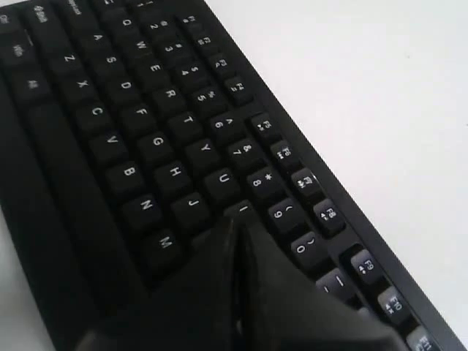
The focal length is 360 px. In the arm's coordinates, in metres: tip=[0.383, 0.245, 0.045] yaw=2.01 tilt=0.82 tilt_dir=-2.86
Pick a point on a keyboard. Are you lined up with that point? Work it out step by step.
Keyboard: pixel (143, 133)
Going straight down, the gripper lands at: (220, 278)
Offset right in the image ≈ -0.040 m
Offset up in the image ≈ 0.068 m
Image right, in the arm's axes = (cos(yaw), sin(yaw)) = (cos(2.01), sin(2.01)) = (-0.425, 0.905)
Image up, in the arm's axes = (-sin(yaw), cos(yaw)) = (-0.905, -0.425)
Move = offset right × image right + offset up × image up = -0.040 × (-0.425, 0.905) + 0.068 × (-0.905, -0.425) = (-0.045, -0.065) m
New position = tip + move = (0.383, 0.245) + (-0.045, -0.065) = (0.338, 0.180) m
Distance to move = √((-0.045)² + (-0.065)²) = 0.079 m
Lined up (within 0.02 m)? 0.079 ≥ 0.02, so no
